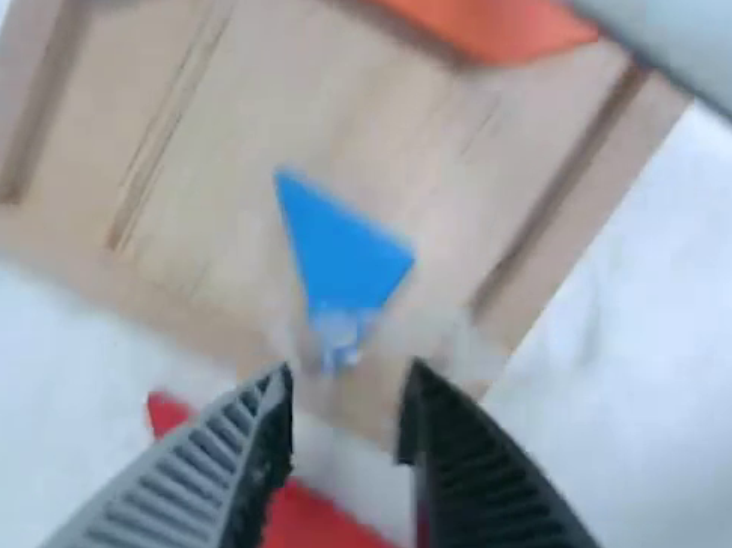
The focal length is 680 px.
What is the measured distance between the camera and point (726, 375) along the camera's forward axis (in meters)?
0.16

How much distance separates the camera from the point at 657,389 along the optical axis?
160 millimetres

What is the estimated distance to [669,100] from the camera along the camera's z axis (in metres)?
0.14

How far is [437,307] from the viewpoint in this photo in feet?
0.50

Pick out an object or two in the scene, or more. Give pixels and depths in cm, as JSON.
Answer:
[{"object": "small light-blue triangle", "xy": [341, 252], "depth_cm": 15.0}, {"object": "square wooden tray", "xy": [9, 148], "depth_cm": 14.6}]

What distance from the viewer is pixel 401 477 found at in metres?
0.17

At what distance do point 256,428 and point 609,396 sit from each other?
0.09 m

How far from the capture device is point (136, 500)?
0.298 feet

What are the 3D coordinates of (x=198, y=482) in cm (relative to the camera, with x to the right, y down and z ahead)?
(-2.4, 2.9, 9.4)

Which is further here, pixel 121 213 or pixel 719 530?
pixel 719 530

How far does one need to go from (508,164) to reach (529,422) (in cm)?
6.2

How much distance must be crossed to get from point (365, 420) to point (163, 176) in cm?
7.3

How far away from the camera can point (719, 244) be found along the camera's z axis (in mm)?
149

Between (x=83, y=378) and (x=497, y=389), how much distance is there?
3.94 inches

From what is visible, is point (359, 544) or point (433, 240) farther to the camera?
point (359, 544)

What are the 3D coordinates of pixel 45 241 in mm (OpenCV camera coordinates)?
(-72, -7, 151)

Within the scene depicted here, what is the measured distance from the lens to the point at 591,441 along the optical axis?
0.539ft

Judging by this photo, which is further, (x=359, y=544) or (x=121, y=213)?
(x=359, y=544)
